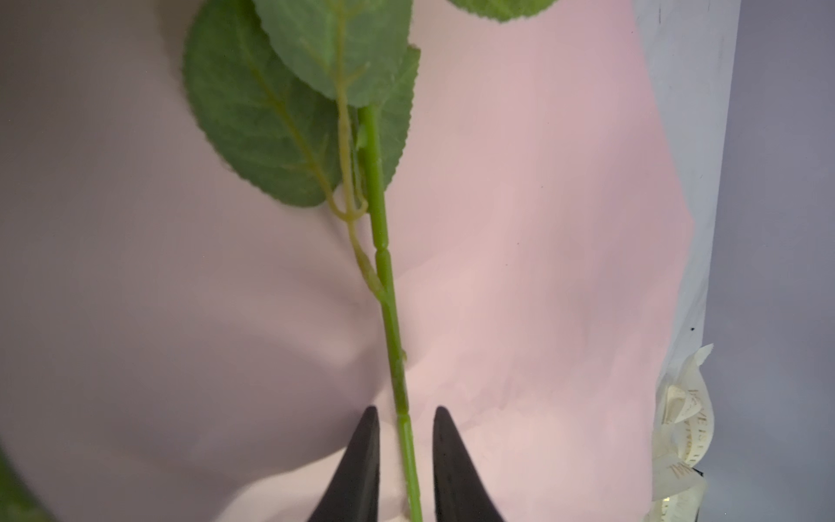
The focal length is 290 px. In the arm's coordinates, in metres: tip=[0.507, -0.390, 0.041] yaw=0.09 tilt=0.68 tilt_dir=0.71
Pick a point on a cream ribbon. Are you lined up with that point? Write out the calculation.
Cream ribbon: at (683, 436)
Where the gripper would land, going straight down: (395, 414)
Offset right in the picture ≈ 0.333 m
Offset up in the picture ≈ -0.135 m
Picture right, in the arm's axes = (cos(yaw), sin(yaw)) = (cos(0.09), sin(0.09)) = (0.996, 0.090)
Picture up, in the arm's axes = (-sin(yaw), cos(yaw)) = (-0.090, 0.996)
Move = offset right * picture right + offset up * picture up = 0.333 * (0.996, 0.090) + (-0.135) * (-0.090, 0.996) = (0.344, -0.104) m
Target = tip + move = (0.507, -0.390) + (0.344, -0.104) = (0.851, -0.494) m
Distance to move = sqrt(0.344^2 + (-0.104)^2) = 0.359 m
Lined up (within 0.02 m)? 0.359 >= 0.02, so no
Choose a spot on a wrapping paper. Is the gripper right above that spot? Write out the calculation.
Wrapping paper: at (192, 368)
Where the gripper would land, going straight down: (395, 414)
Offset right in the picture ≈ -0.055 m
Offset up in the picture ≈ 0.028 m
Picture right, in the arm's axes = (cos(yaw), sin(yaw)) = (cos(0.09), sin(0.09)) = (0.996, 0.090)
Picture up, in the arm's axes = (-sin(yaw), cos(yaw)) = (-0.090, 0.996)
Move = offset right * picture right + offset up * picture up = -0.055 * (0.996, 0.090) + 0.028 * (-0.090, 0.996) = (-0.057, 0.023) m
Target = tip + move = (0.507, -0.390) + (-0.057, 0.023) = (0.450, -0.367) m
Distance to move = sqrt((-0.057)^2 + 0.023^2) = 0.061 m
Lined up (within 0.02 m)? 0.061 >= 0.02, so no
